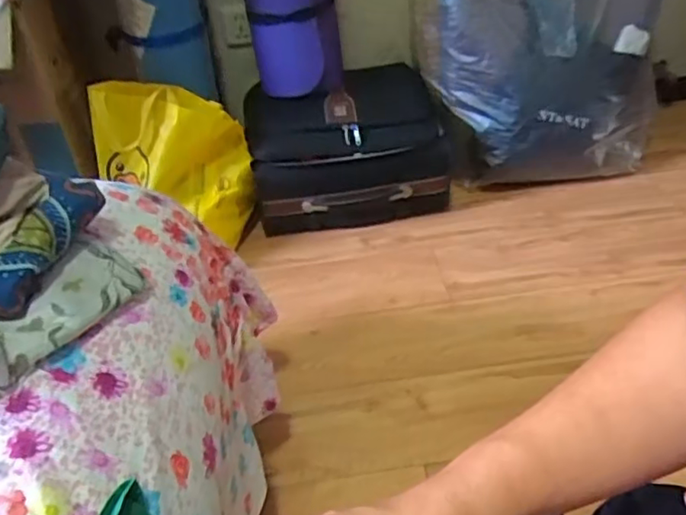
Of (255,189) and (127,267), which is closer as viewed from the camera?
(127,267)

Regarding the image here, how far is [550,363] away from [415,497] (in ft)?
2.79

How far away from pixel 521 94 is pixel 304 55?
1.611ft

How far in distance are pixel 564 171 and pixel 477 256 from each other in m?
0.35

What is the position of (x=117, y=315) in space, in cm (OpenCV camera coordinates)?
(-20.4, 5.3, 55.2)

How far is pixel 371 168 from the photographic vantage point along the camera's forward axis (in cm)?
133.2

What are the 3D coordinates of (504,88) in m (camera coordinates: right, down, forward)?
(0.365, -0.382, 1.387)

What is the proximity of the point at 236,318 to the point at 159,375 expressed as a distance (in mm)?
232

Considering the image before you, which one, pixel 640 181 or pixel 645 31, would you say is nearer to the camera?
pixel 645 31

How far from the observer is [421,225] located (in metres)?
1.40

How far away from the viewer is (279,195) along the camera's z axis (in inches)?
53.28

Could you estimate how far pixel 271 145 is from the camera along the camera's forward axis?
1.31m

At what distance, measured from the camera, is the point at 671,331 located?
14.30 inches

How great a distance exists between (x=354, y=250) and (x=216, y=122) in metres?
0.41

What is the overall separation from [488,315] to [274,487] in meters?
0.52

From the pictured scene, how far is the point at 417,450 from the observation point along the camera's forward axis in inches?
37.84

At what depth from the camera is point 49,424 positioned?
45.5 centimetres

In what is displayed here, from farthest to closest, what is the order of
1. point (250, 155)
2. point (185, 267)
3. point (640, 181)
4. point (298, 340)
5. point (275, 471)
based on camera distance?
point (640, 181) → point (250, 155) → point (298, 340) → point (275, 471) → point (185, 267)

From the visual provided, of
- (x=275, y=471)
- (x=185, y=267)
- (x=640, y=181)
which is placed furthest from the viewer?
(x=640, y=181)

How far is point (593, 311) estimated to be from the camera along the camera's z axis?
1170mm

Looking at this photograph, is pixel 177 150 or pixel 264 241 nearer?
pixel 177 150

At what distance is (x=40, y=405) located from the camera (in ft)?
1.52

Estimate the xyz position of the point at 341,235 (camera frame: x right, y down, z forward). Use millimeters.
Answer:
(-4, -50, 1410)
